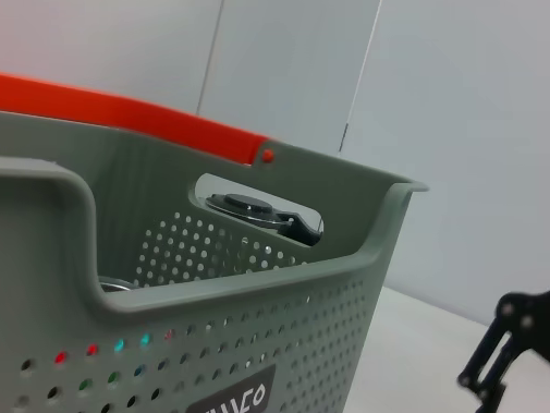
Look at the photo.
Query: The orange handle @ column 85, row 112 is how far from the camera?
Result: Somewhere near 471 millimetres.
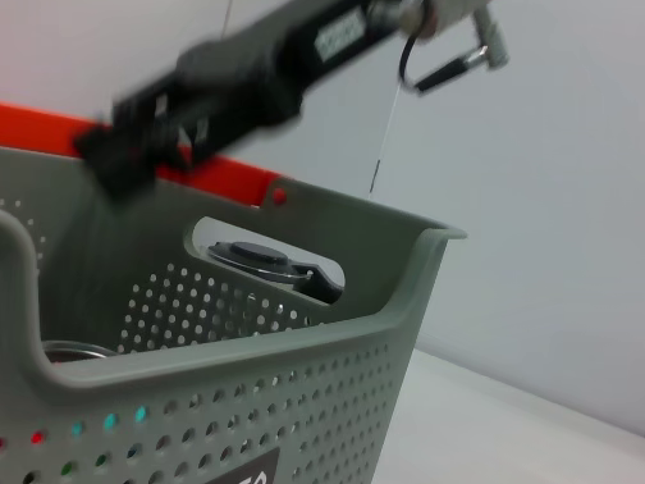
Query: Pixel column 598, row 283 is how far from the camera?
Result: Somewhere near 863 millimetres.
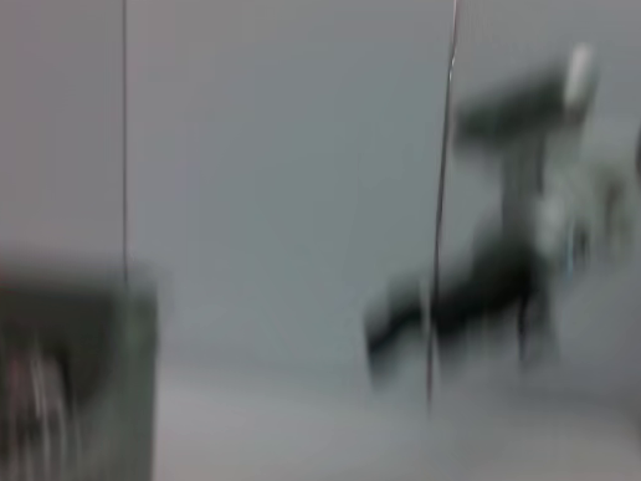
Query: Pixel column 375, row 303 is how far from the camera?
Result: Somewhere near 886 millimetres.
